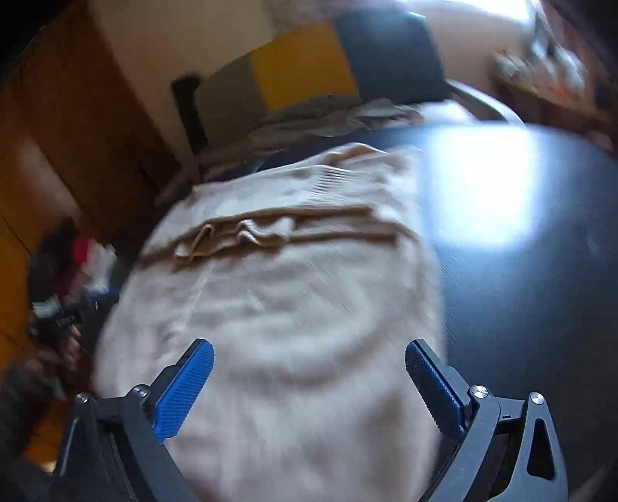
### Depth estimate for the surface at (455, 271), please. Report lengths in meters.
0.168 m.

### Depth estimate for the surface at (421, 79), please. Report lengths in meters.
0.577 m.

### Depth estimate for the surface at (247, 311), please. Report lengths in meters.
0.207 m.

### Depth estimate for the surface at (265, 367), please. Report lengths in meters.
0.168 m.

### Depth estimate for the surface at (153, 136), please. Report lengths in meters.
1.061 m.

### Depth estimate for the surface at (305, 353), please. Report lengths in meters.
0.166 m.

